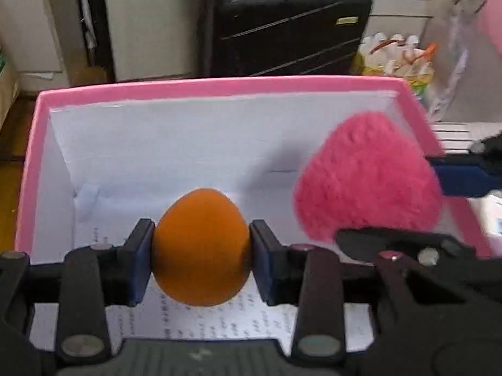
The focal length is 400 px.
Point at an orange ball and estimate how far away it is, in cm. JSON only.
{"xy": [202, 234], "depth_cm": 13.0}
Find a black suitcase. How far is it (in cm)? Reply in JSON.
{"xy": [278, 25], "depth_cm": 74.3}
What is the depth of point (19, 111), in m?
1.162
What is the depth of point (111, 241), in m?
0.255
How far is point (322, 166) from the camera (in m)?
0.155
